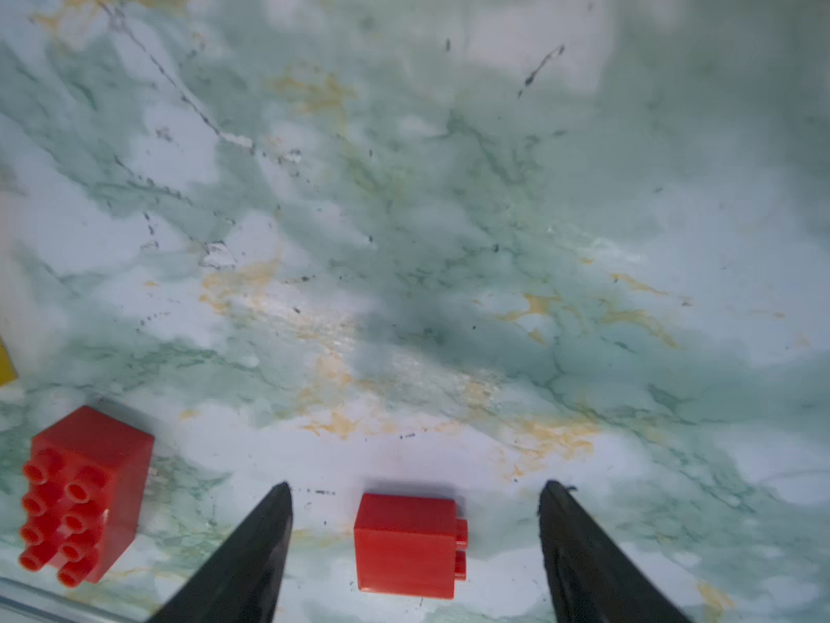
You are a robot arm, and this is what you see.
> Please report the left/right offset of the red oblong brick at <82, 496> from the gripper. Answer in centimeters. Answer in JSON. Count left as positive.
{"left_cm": 11.9}
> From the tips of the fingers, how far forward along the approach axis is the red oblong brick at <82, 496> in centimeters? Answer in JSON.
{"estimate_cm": 2.4}
